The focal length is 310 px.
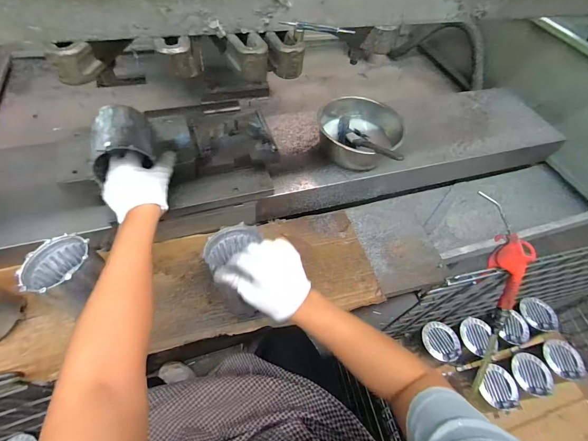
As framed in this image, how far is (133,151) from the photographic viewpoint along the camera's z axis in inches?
18.16

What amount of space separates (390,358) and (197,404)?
40.0 centimetres

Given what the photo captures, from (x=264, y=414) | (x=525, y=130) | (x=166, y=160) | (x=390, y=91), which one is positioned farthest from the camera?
(x=390, y=91)

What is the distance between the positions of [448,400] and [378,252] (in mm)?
305

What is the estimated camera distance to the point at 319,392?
58.2cm

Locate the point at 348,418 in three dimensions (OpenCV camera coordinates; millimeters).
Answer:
(97, 351, 543)

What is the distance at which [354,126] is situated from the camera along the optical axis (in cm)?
73.8

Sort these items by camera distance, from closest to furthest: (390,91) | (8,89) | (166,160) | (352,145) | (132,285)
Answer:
(132,285) → (166,160) → (352,145) → (8,89) → (390,91)

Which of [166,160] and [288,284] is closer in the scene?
[288,284]

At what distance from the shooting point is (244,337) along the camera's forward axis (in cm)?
114.2

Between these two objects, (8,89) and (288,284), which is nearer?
(288,284)

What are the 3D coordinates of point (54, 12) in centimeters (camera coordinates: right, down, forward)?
(-18.1, -15.8, 23.2)

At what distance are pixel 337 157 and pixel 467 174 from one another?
370 mm

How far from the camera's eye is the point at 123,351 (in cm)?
32.9

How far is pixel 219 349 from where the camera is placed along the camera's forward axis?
3.717 ft

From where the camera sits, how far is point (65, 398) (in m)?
0.280

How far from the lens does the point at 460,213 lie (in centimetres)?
83.6

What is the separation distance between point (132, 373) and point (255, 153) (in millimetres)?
410

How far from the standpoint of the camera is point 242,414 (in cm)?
57.9

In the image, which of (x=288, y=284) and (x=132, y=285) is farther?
(x=288, y=284)

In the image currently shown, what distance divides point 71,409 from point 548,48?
4.835 ft

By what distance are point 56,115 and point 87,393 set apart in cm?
93.7

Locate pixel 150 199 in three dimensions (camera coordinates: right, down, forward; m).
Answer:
(-0.212, -0.031, 0.452)
